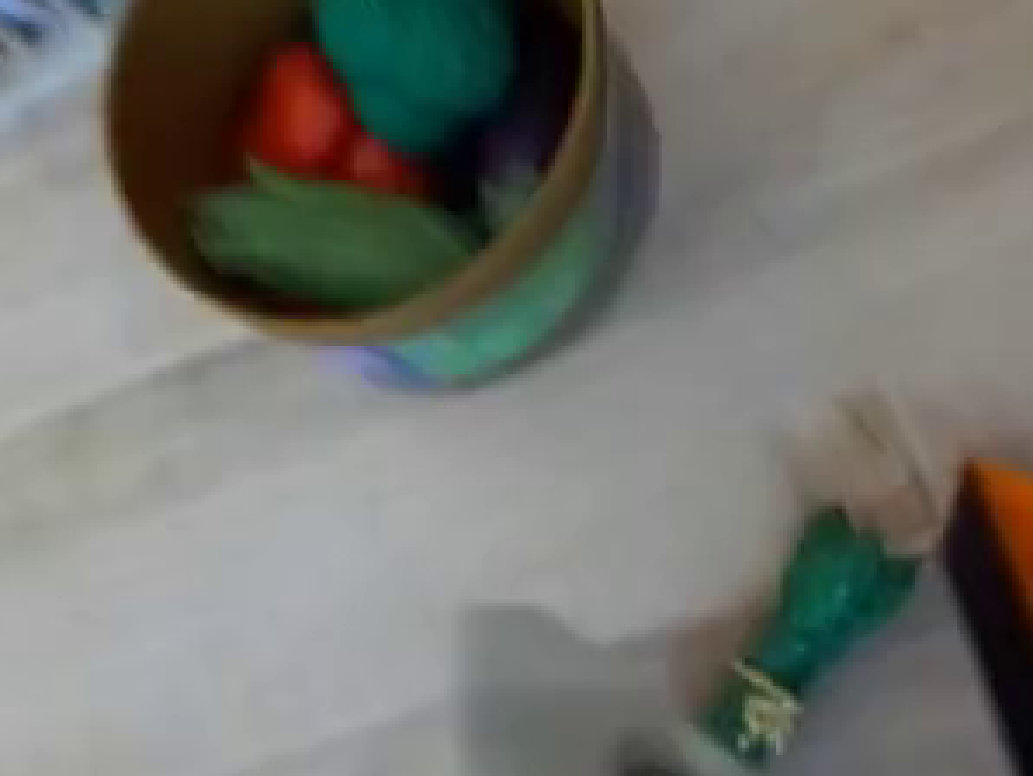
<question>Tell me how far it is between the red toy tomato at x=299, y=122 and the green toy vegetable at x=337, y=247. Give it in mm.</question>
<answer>roughly 42 mm</answer>
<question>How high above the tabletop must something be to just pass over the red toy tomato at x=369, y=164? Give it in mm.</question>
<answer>It reaches 62 mm.</answer>
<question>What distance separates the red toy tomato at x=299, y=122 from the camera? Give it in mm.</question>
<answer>I'd estimate 366 mm.</answer>
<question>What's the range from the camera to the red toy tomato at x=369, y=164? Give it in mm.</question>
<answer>About 367 mm.</answer>
